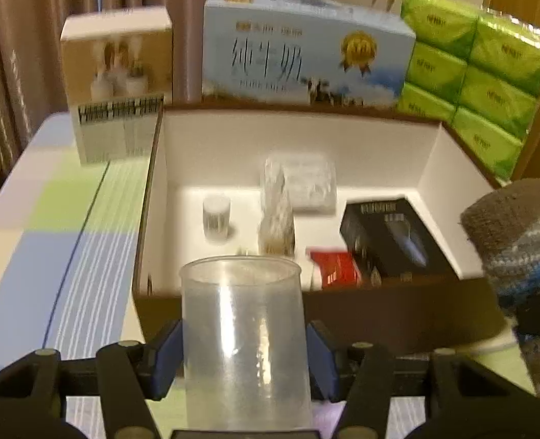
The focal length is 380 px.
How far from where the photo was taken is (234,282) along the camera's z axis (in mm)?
138

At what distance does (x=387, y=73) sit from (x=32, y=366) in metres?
0.496

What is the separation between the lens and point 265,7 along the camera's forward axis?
0.419 metres

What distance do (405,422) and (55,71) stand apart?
5.031 ft

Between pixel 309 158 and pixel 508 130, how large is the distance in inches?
14.07

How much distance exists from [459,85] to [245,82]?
35.0 centimetres

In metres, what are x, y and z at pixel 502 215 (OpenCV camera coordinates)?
(0.120, -0.003, 0.170)

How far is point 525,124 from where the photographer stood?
19.33 inches

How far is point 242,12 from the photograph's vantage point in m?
0.422

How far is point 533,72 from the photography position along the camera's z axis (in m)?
0.435

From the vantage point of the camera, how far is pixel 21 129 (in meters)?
1.290

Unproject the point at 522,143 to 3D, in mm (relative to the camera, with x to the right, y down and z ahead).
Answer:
(411, -127, 511)

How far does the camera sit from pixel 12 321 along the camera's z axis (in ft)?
0.949

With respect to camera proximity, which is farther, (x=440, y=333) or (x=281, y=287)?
(x=440, y=333)

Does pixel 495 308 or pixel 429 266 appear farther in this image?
pixel 429 266

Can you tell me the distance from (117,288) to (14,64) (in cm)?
128.8

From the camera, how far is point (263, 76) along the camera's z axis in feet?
1.576

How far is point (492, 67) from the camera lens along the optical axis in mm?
484

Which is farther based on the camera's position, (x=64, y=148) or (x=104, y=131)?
(x=64, y=148)

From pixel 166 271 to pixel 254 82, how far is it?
0.281 metres

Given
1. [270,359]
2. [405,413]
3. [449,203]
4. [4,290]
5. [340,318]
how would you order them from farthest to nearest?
1. [449,203]
2. [4,290]
3. [405,413]
4. [340,318]
5. [270,359]

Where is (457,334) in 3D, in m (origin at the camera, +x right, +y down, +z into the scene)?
(0.172, 0.102, 0.305)

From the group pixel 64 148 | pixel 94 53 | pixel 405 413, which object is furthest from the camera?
pixel 64 148
